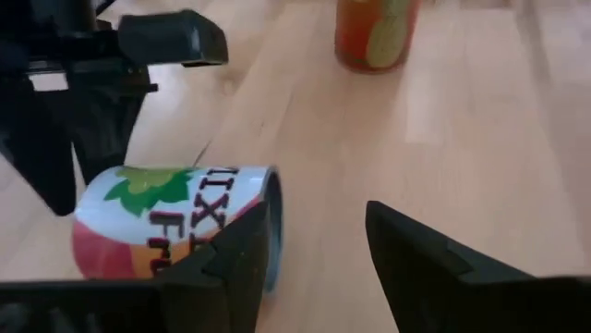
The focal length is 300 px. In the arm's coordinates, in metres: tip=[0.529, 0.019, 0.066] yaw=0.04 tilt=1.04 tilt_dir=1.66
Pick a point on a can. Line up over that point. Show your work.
Can: at (376, 22)
Going straight down, the gripper lands at: (326, 280)
Offset right in the image ~ 0.048 m
Offset up in the image ~ 0.167 m
Image right, in the arm's axes = (cos(yaw), sin(yaw)) = (cos(0.04), sin(0.04)) = (0.999, 0.040)
Image up, in the arm's axes = (-sin(yaw), cos(yaw)) = (-0.040, 0.999)
Move = offset right * image right + offset up * image up = 0.048 * (0.999, 0.040) + 0.167 * (-0.040, 0.999) = (0.041, 0.169) m
Goal = tip + move = (0.529, 0.019) + (0.041, 0.169) = (0.570, 0.188) m
Distance to move = sqrt(0.041**2 + 0.169**2) = 0.174 m
Lined up to begin with (within 0.02 m)? 0.174 >= 0.02, so no
